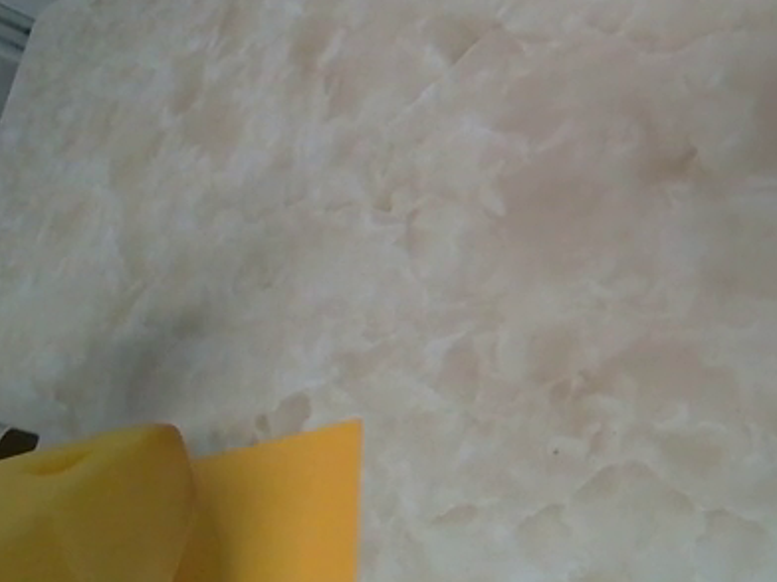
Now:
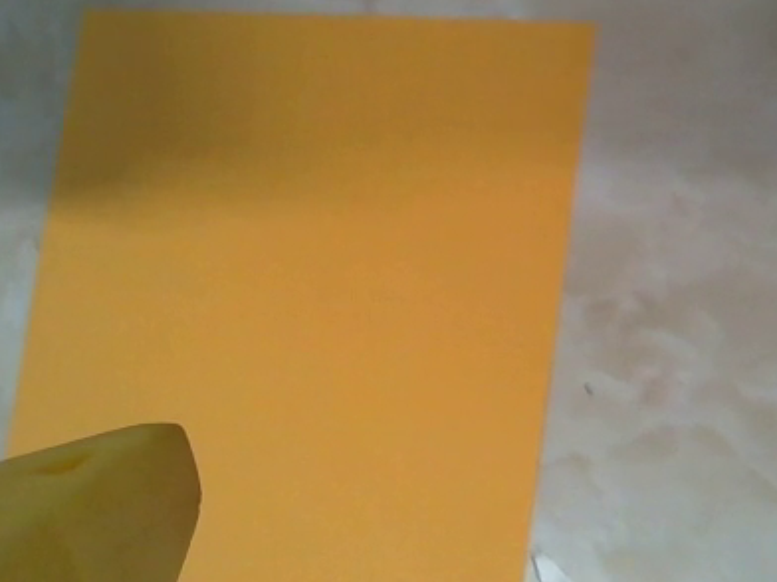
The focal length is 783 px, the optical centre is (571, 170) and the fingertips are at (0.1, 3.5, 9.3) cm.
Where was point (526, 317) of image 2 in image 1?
[512, 408]
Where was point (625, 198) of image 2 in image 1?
[566, 308]
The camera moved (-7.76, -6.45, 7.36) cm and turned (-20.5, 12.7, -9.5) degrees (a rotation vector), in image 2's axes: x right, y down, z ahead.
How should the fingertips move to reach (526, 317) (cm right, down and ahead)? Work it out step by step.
Match in image 1: (512, 408)
Lens distortion: small
Corrected for the turn = (512, 408) rotated by (20.5, -12.7, 9.5) degrees = (320, 97)
Disparity in y = 97 - 317 = -220 px
Pixels from centre = 97 - 170 = -73 px
Depth = (focal length * move down - pixels from centre * move ahead) / disparity = (783 * (-6.45) - (-73) * 7.36) / (-220) = (-5050.35 - (-537.28)) / (-220) = -4513.07 / (-220) = 20.5 cm
Right of the camera = (x - centre x) * depth / focal length = (526 - 571) * 20.5 / 783 = -1.2 cm
Down from the camera = (y - centre y) * depth / focal length = (317 - 170) * 20.5 / 783 = 3.8 cm
Offset = (right, down, depth) - fingertips = (-1.2, 3.8, 20.5) - (0.1, 3.5, 9.3) = (-1.3, 0.3, 11.2) cm
Between the fingers? no
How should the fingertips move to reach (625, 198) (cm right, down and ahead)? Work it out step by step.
Match in image 1: (566, 308)
Lens distortion: small
Corrected for the turn = (566, 308) rotated by (20.5, -12.7, 9.5) degrees = (388, 7)
Disparity in x = 388 - 625 = -237 px
Pixels from centre = 388 - 571 = -183 px
Depth = (focal length * move right - pixels from centre * move ahead) / disparity = (783 * (-7.76) - (-183) * 7.36) / (-237) = (-6076.08 - (-1346.88)) / (-237) = -4729.2 / (-237) = 20.0 cm
Right of the camera = (x - centre x) * depth / focal length = (625 - 571) * 20.0 / 783 = 1.4 cm
Down from the camera = (y - centre y) * depth / focal length = (198 - 170) * 20.0 / 783 = 0.7 cm
Offset = (right, down, depth) - fingertips = (1.4, 0.7, 20.0) - (0.1, 3.5, 9.3) = (1.3, -2.8, 10.7) cm
Between the fingers? no
